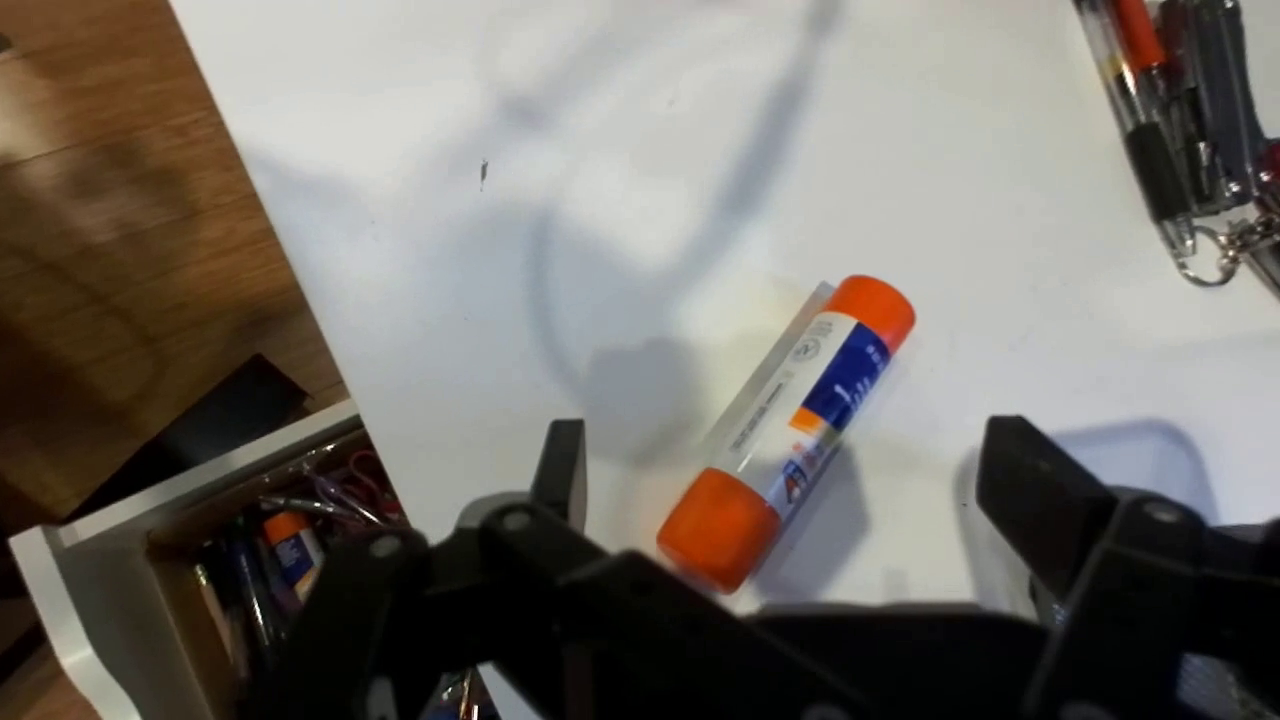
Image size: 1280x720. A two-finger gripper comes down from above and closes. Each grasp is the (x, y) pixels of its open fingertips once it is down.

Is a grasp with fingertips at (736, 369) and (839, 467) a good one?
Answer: Yes

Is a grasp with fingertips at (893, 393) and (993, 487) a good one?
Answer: No

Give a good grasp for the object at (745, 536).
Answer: [[715, 381], [840, 478]]

